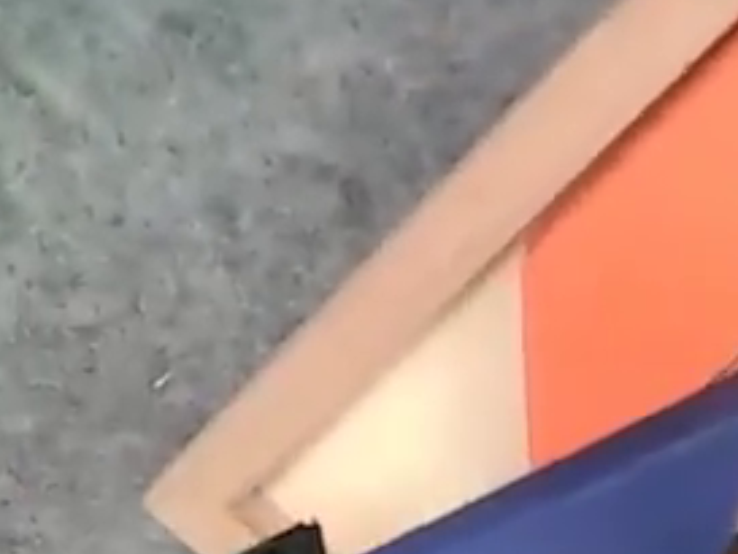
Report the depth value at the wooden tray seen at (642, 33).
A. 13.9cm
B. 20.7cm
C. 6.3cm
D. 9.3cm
A

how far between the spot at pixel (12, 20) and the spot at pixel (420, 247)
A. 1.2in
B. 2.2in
B

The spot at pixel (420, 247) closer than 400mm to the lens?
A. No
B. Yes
B

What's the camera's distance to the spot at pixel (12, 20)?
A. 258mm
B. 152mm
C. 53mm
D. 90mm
B

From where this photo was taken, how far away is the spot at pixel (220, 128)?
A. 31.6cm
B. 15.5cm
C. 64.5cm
B

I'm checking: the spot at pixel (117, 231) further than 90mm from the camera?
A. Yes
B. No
A

